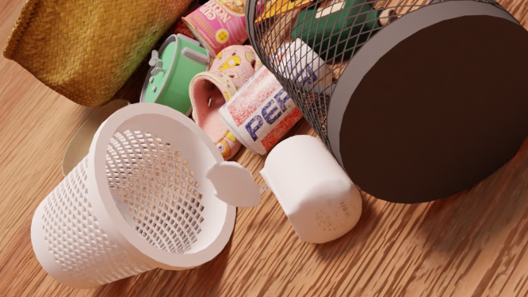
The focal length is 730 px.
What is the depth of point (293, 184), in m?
0.715
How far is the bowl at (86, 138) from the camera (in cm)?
113.4
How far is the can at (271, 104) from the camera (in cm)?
88.4
